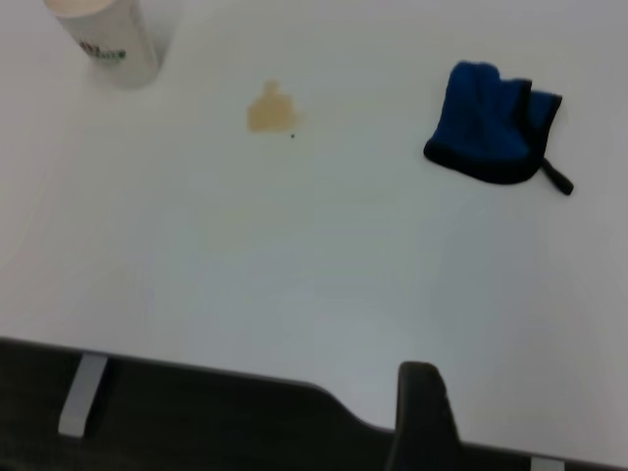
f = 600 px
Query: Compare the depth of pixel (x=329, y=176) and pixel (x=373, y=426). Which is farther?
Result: pixel (x=329, y=176)
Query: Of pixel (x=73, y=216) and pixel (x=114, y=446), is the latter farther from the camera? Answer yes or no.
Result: yes
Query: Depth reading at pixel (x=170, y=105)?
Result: 24.9 inches
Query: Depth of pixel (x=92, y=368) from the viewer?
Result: 52.8 inches
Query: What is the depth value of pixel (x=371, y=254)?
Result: 20.4 inches
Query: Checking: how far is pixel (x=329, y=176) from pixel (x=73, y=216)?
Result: 9.8 inches
